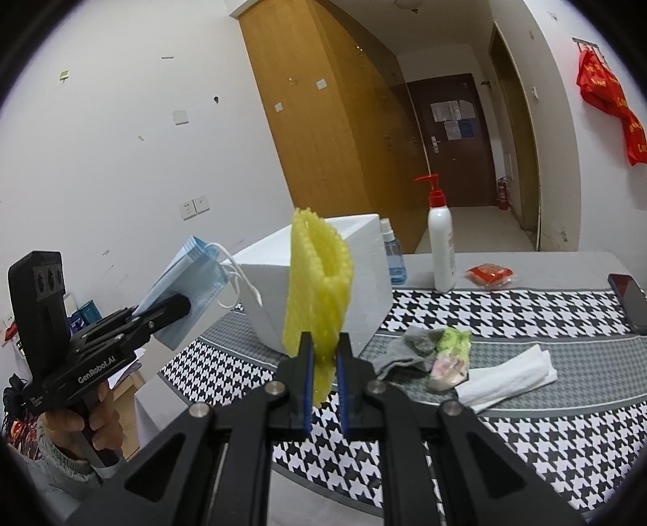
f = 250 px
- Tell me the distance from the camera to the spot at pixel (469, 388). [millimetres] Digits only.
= 197
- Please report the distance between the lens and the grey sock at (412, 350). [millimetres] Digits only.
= 297
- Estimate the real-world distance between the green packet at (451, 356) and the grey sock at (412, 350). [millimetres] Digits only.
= 66
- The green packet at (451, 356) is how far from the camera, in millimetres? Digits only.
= 237
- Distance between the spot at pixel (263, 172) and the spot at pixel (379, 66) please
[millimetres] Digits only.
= 1790
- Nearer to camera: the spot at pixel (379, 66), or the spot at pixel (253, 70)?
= spot at pixel (253, 70)
